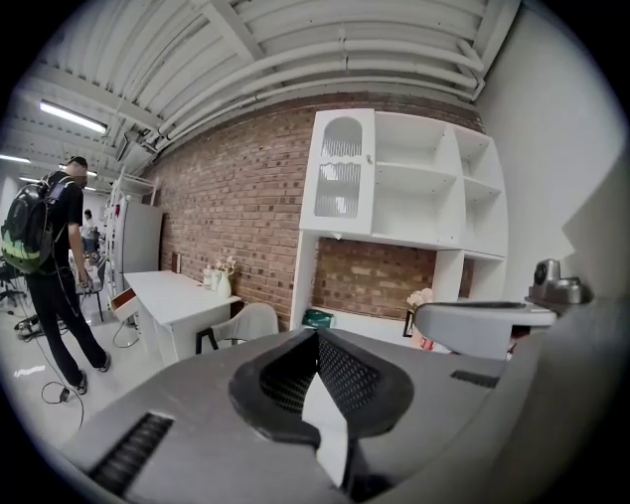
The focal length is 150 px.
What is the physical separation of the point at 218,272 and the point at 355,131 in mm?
1317

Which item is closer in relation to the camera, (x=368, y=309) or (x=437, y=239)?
(x=437, y=239)

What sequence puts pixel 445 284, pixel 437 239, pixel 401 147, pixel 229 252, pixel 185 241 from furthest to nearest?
pixel 185 241 > pixel 229 252 > pixel 401 147 > pixel 437 239 > pixel 445 284

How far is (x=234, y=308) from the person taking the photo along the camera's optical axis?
113.1 centimetres

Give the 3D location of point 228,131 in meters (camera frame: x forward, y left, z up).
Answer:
(1.239, 0.948, 1.315)

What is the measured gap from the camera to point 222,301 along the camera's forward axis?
966mm

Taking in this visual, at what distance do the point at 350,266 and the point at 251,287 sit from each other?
769 mm

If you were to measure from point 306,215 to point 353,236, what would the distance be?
23.6 cm

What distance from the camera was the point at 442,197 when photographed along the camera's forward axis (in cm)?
62.9

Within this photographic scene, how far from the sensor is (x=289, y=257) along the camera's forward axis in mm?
1032

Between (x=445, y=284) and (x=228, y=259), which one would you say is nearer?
(x=445, y=284)

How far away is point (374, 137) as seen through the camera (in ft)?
1.857

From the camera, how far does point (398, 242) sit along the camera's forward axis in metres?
0.644

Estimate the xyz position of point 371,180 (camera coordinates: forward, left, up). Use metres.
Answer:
(0.575, -0.236, 0.301)

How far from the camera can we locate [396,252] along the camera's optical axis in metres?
0.843

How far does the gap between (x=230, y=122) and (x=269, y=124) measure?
64.3 centimetres

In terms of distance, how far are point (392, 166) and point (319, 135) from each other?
380 millimetres

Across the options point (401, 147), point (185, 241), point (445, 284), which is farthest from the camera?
point (185, 241)

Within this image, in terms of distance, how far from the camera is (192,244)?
1.339 metres

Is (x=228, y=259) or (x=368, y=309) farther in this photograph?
(x=228, y=259)

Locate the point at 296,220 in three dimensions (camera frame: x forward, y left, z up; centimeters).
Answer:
(101.6, 12.7, 21.9)

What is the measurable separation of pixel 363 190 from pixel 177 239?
204.5cm

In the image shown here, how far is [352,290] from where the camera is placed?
3.012 feet
